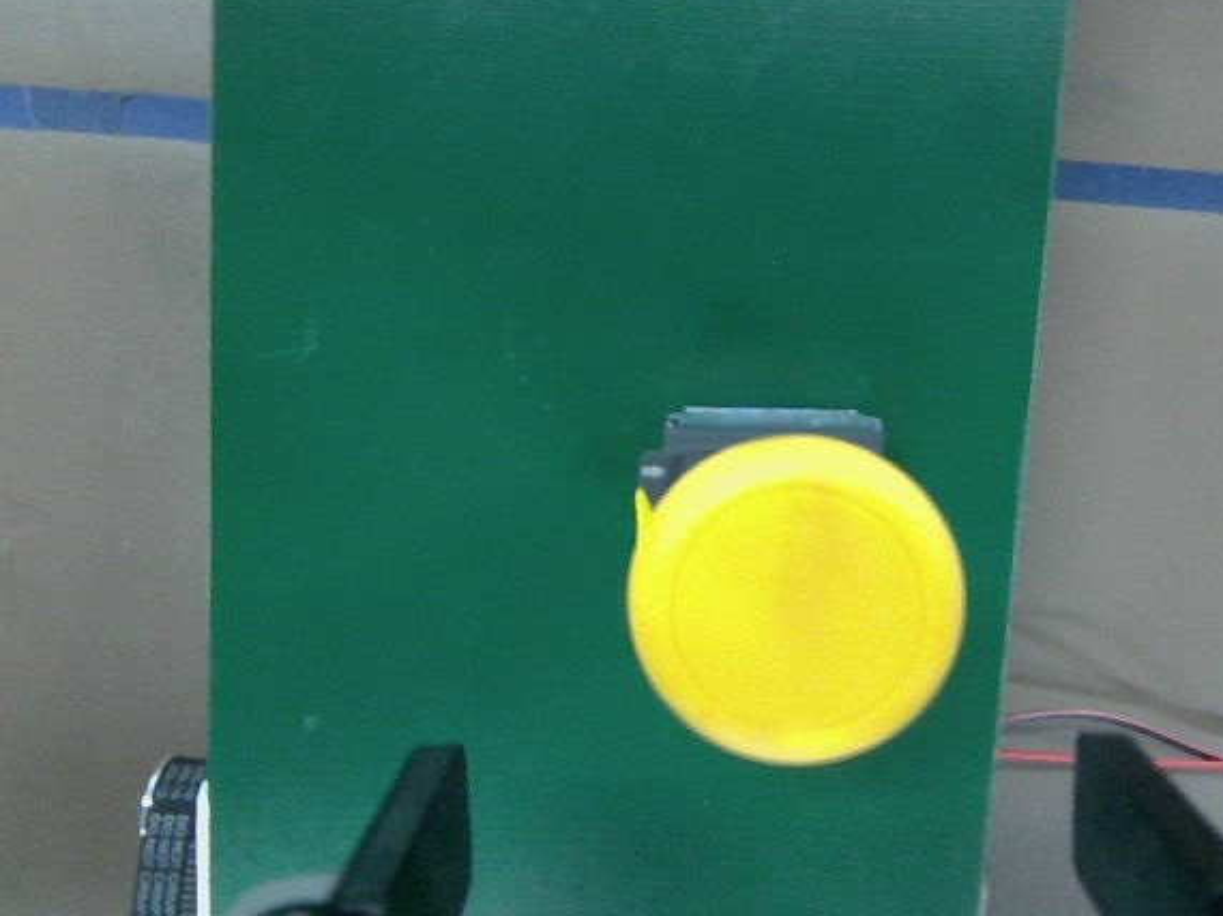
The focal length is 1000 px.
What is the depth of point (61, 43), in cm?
23.9
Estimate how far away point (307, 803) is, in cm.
18.7
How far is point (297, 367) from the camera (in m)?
0.176
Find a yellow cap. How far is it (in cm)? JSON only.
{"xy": [794, 595], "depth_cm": 13.8}
